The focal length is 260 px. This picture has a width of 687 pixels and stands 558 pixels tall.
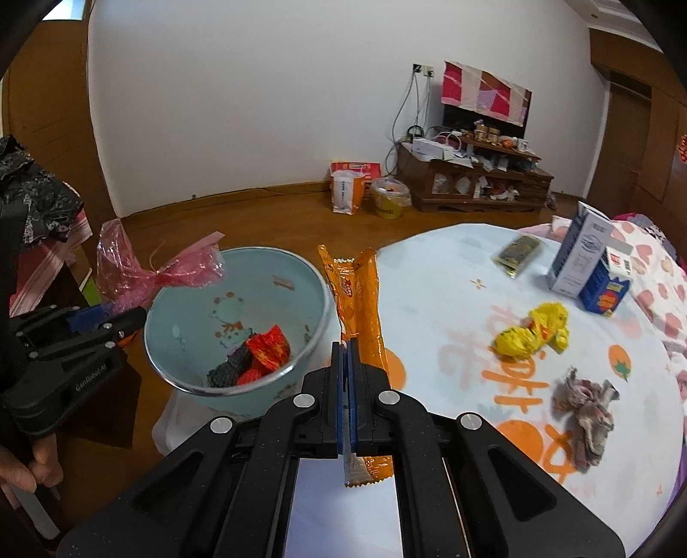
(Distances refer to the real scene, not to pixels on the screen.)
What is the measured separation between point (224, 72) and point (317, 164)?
3.336 ft

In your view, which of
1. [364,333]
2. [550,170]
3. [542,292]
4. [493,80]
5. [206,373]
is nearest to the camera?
[364,333]

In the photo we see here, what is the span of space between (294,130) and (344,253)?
1018 millimetres

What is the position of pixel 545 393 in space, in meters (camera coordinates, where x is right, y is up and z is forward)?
(0.198, -0.108, 0.181)

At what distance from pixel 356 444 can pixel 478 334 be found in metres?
0.221

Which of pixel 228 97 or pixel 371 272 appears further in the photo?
pixel 228 97

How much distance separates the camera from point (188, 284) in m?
0.177

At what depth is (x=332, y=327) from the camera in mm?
242

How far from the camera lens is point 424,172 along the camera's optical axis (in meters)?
1.592

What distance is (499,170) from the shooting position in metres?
1.661

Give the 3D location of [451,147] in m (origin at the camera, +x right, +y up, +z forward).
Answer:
(0.740, 0.898, 1.493)

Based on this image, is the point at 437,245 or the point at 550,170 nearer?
the point at 437,245

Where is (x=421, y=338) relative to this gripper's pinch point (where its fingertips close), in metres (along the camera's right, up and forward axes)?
(0.074, -0.015, 0.103)

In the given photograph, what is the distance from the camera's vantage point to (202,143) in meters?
1.542

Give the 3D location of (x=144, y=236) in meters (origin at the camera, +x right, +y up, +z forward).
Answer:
(-1.427, 0.334, 1.536)

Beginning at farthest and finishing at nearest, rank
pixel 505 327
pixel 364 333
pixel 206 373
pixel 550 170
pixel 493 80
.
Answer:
pixel 550 170, pixel 493 80, pixel 206 373, pixel 505 327, pixel 364 333

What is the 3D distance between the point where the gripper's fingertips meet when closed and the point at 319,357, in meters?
0.096

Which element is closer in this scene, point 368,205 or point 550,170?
point 368,205

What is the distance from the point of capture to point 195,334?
348 mm

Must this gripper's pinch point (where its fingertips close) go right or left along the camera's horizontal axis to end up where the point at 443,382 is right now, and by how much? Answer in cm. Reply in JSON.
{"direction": "right", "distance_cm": 8.6}

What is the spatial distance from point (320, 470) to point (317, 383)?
0.106 m

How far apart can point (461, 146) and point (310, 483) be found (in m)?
1.987

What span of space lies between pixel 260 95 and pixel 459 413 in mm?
1965

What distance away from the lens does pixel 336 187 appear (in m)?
1.611

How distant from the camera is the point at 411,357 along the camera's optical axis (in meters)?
0.216

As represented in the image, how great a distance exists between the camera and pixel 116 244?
14.3 centimetres

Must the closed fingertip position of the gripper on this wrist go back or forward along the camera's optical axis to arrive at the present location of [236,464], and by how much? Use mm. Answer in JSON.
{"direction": "back", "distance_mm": 75}
